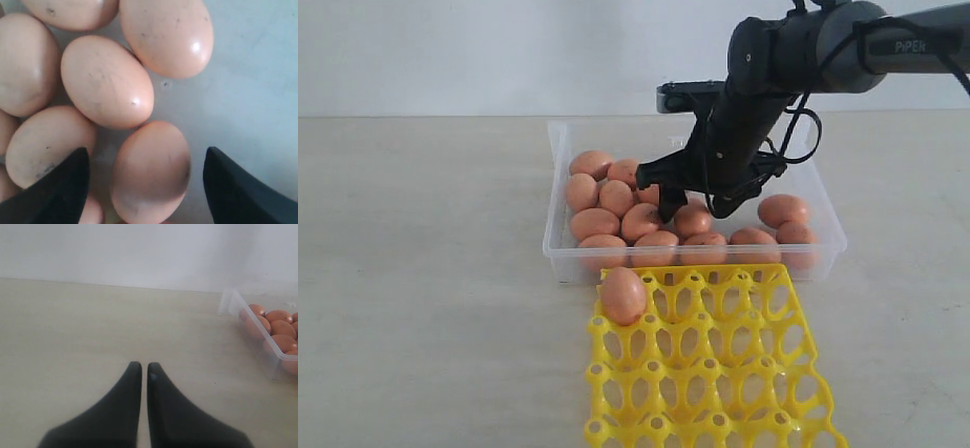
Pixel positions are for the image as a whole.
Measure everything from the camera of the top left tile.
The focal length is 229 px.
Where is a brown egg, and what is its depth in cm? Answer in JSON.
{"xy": [151, 172], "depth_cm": 10.8}
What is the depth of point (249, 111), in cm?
14.3
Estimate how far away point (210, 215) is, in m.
0.148
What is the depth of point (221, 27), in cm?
14.3
